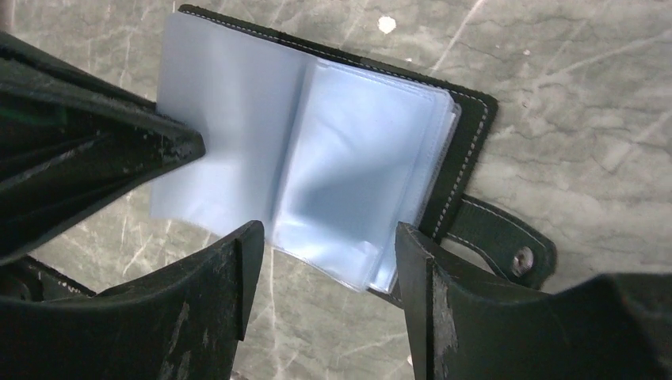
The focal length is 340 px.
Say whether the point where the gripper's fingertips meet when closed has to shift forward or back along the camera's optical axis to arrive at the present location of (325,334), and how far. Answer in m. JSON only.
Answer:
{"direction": "forward", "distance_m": 0.043}

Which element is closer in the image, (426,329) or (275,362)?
(426,329)

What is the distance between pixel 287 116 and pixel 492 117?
87mm

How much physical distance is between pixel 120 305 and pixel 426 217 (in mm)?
117

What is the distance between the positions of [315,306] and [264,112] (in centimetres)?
10.8

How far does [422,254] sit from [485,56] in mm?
82

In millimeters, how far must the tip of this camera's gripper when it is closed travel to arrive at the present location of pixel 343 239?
15

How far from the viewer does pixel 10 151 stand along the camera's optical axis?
104 millimetres

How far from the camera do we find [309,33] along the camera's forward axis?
0.156 m

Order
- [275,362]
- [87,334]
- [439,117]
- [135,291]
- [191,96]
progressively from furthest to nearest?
[275,362] > [191,96] > [439,117] > [135,291] > [87,334]

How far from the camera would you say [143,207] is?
22.5 centimetres

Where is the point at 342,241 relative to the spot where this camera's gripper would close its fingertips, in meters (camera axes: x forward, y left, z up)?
(0.013, -0.006, -0.007)

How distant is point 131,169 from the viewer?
130mm

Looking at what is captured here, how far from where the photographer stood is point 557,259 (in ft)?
0.455

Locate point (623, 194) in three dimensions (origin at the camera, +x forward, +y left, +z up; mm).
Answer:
(125, -104, -2)

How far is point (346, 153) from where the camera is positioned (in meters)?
0.152

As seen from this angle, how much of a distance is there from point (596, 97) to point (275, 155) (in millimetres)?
130

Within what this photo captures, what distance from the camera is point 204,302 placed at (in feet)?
0.307

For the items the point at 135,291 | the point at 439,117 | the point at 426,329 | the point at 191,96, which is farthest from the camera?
the point at 191,96

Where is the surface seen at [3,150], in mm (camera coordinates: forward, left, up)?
(103, 102, 11)

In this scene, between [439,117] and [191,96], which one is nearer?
[439,117]

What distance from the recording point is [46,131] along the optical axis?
10.7 centimetres

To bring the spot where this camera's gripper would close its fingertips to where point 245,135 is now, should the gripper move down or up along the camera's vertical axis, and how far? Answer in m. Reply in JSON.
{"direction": "up", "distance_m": 0.043}

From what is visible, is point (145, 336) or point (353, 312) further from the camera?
point (353, 312)

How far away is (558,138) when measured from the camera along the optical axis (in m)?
0.129

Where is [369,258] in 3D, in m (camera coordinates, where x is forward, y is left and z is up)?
(0.160, -0.013, -0.033)

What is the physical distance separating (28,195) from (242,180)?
0.078 meters
